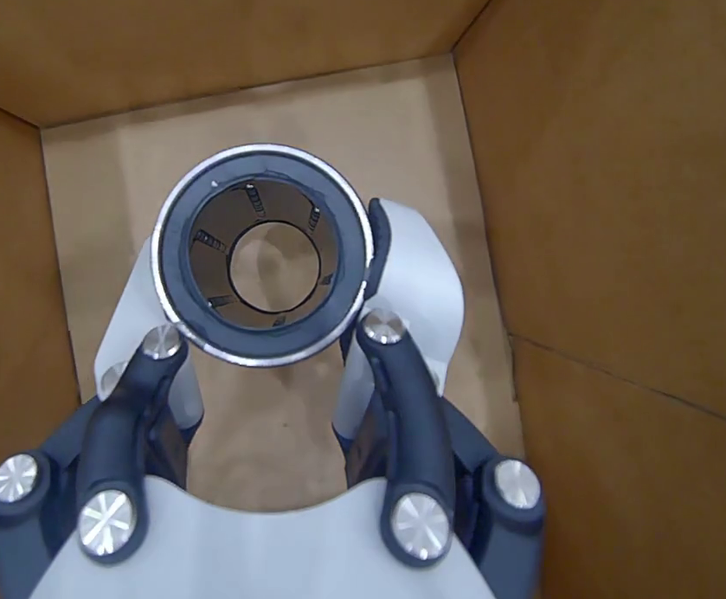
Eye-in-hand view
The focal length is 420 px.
Q1. Distance of the surface at [381, 349] from the lens? Give it in millimeters. Just the number.
A1. 88

Q2. What's the 3D distance the surface at [381, 349] to the surface at [3, 514]? Give it in millimeters. Just the number.
A2. 72

Q3. How much is the distance from the surface at [647, 260] to the surface at [39, 460]? Give it in millimeters. Just the number.
A3. 151

Q4. Depth estimate for the surface at [647, 260], please. Give it in millimeters. Just the number.
A4. 125

Q5. The surface at [627, 331] — depth? Give it in millimeters. Just the number.
A5. 140

